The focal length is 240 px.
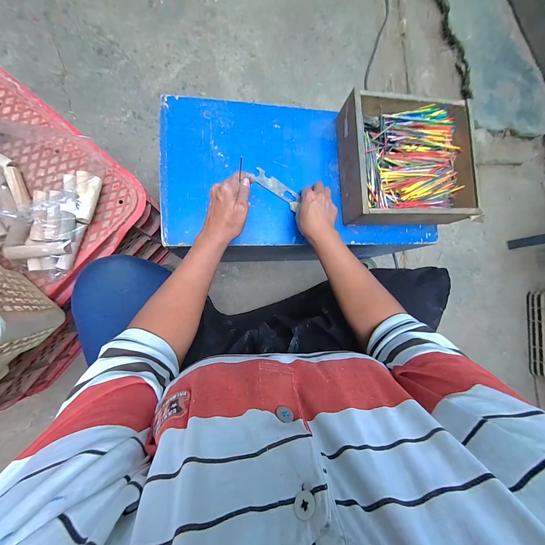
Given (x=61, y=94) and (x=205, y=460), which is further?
(x=61, y=94)

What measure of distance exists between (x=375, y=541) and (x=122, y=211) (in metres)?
0.52

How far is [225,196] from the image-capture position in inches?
14.00

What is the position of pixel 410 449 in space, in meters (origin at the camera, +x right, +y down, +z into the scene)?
(0.091, 0.117, 0.160)

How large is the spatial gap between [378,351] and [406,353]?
3.8 centimetres

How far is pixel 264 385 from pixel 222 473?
0.07 metres

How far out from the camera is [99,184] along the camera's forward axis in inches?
16.27

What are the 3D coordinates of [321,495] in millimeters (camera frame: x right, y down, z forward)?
(28, 126, 137)

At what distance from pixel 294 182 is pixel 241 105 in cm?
19.1

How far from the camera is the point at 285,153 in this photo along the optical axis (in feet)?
1.68

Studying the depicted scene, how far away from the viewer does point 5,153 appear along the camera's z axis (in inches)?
16.19

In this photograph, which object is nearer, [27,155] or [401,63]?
[27,155]

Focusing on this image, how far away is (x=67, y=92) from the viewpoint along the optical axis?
71.2 cm

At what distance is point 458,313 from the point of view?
2.980 ft

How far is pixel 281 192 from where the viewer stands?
1.635ft

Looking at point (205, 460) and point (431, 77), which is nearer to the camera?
point (205, 460)

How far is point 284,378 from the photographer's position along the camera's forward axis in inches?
8.71

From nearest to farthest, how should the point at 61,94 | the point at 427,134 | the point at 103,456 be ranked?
the point at 103,456 < the point at 427,134 < the point at 61,94

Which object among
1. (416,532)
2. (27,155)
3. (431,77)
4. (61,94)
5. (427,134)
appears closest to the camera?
(416,532)

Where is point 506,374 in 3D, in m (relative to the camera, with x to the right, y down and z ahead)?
(0.877, 0.381, 0.908)

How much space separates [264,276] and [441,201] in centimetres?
49.0

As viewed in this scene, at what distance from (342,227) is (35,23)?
3.510 feet

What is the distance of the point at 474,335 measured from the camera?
0.94 meters
